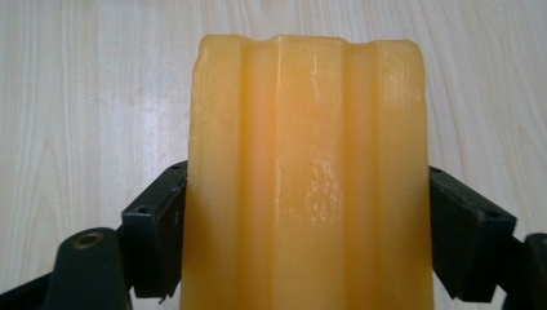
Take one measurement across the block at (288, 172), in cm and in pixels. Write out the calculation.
Actual span ≈ 6.5 cm
Endpoints: (188, 172), (428, 172)
Apparent span = 428 − 188 = 240 px
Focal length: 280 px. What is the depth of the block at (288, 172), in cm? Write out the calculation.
Depth = focal length × actual span / apparent span = 280 × 6.5 / 240 = 7.6 cm
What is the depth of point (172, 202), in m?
0.069
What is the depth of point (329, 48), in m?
0.078
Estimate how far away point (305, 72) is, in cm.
7.7
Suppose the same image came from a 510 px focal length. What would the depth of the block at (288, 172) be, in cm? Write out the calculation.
Depth = focal length × actual span / apparent span = 510 × 6.5 / 240 = 13.8 cm
